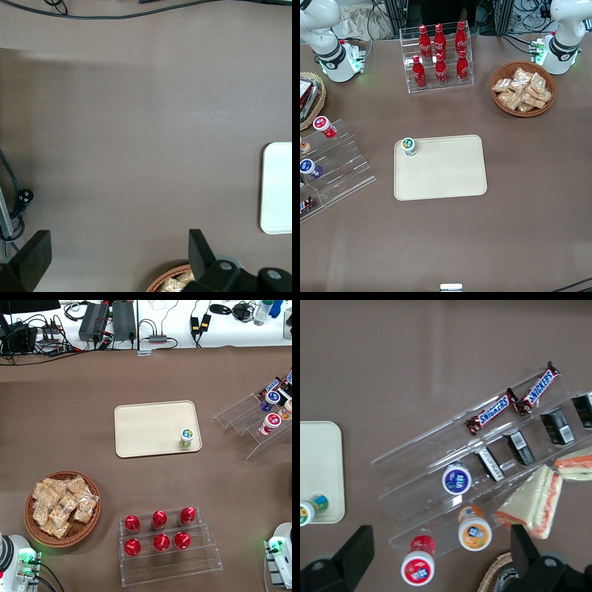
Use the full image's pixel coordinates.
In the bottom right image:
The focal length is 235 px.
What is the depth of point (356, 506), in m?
0.617
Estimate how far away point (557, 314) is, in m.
0.592
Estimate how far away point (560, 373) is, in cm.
56.9
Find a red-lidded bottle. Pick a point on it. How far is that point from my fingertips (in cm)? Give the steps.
Where the fingertips would meet: pixel (444, 526), depth ~ 15.5 cm
Red-lidded bottle: pixel (419, 567), depth ~ 39.1 cm
Ahead = object depth - fingertip depth = 39.1 - 15.5 = 23.6 cm
Right of the fingertips ~ -5.8 cm
Down from the fingertips ~ 15.0 cm
Total distance = sqrt(ahead**2 + right**2 + down**2) = sqrt(23.6**2 + (-5.8)**2 + 15.0**2) = 28.6 cm
